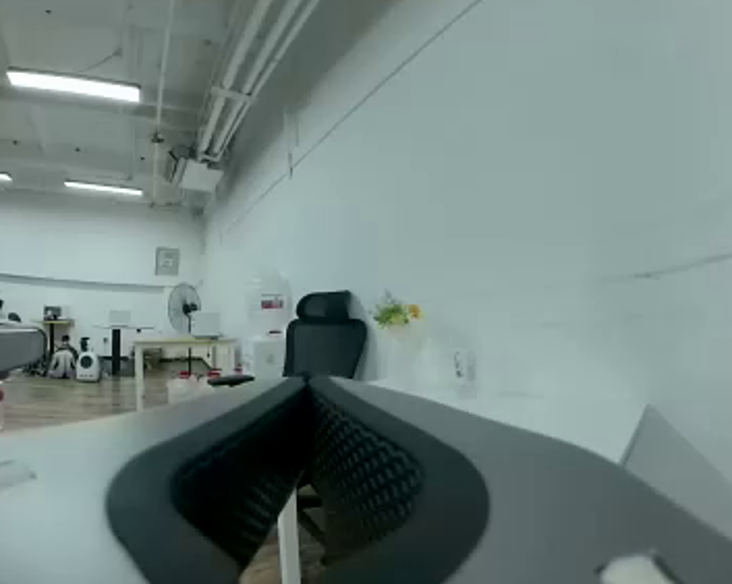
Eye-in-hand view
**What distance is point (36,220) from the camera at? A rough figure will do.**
3.7 m, roughly.

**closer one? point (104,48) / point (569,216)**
Point (569,216) is closer to the camera.

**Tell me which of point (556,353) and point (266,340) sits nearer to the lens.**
point (556,353)

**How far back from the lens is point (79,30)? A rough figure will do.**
Approximately 1.5 m.

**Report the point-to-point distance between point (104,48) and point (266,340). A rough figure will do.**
It's about 3.2 m.

